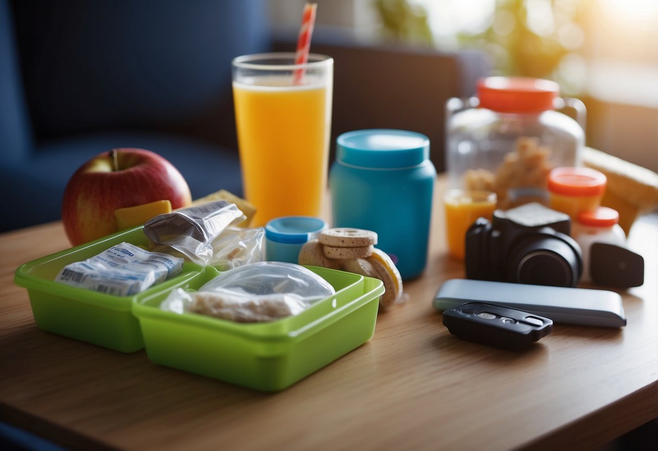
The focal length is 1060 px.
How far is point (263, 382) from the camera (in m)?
0.559
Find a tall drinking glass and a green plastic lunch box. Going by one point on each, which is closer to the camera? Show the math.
Tall drinking glass: pixel (283, 131), depth ≈ 78.7 cm
Green plastic lunch box: pixel (201, 332), depth ≈ 56.1 cm
Comparison: 56.1 < 78.7
Answer: green plastic lunch box
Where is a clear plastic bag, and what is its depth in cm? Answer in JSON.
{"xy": [253, 293], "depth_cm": 59.3}
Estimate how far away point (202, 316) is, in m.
0.560
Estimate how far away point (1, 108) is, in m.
1.107
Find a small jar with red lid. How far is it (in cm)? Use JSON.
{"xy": [512, 137], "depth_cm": 84.2}
